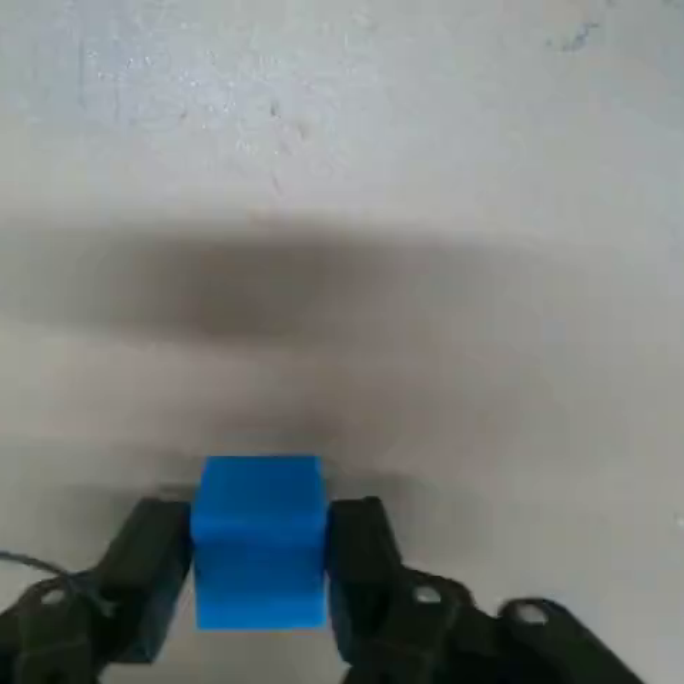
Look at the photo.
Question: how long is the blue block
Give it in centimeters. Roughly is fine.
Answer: 5

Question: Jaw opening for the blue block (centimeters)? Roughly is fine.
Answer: 3

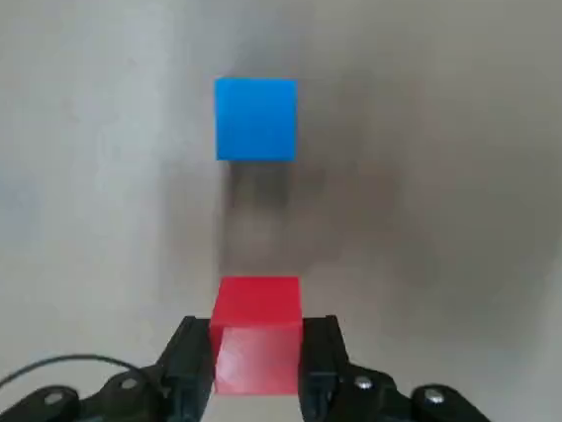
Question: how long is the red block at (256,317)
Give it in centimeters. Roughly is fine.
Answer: 4

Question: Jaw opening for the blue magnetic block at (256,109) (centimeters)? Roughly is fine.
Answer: 3

